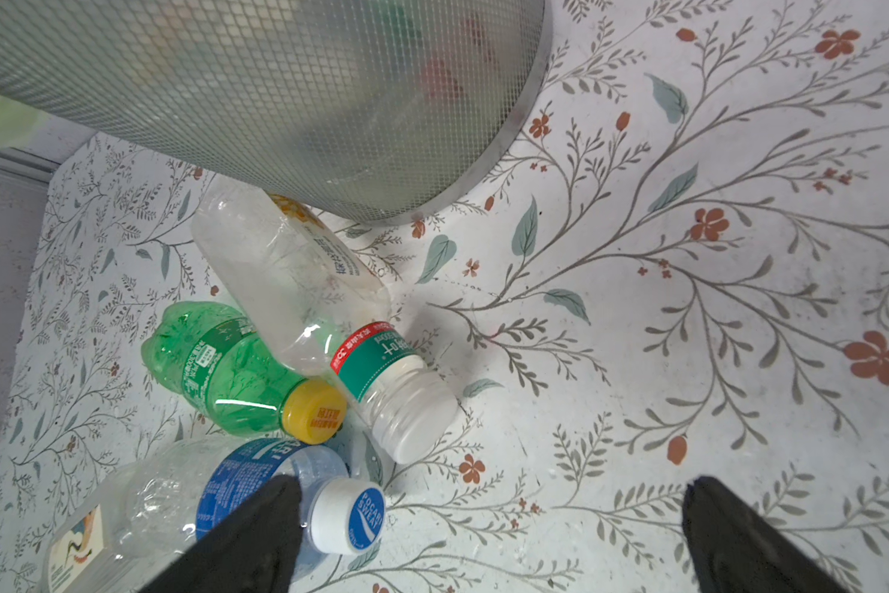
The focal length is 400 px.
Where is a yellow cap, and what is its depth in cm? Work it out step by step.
Pixel: (314, 406)
Endpoints: (288, 395), (339, 426)
Apparent size = sqrt((339 - 288)^2 + (426 - 395)^2) = 60 px
True size: about 3.2 cm
Distance from the camera = focal length * true size / apparent size = 400 * 3.2 / 60 = 21.3 cm
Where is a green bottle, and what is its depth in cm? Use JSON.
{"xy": [206, 356], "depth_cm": 23.7}
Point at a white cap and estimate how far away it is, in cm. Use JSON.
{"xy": [346, 521], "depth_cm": 18.8}
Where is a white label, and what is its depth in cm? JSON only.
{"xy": [78, 545], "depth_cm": 25.6}
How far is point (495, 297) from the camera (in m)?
0.227
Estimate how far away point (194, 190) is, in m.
0.405
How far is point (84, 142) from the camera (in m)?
0.608
